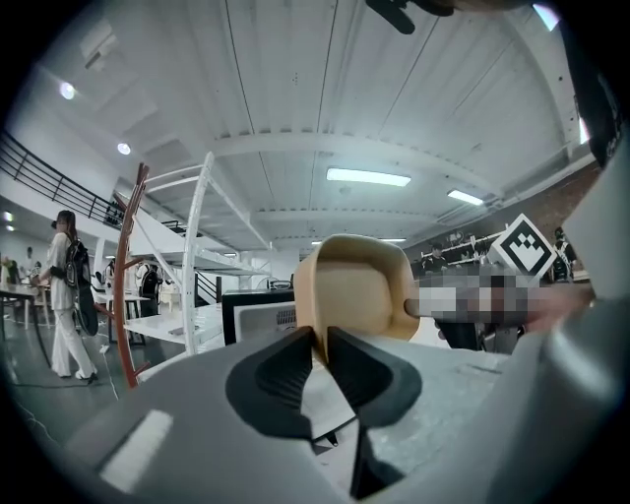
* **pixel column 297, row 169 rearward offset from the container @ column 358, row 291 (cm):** 184
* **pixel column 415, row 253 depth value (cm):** 446
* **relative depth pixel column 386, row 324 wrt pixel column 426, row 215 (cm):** -336
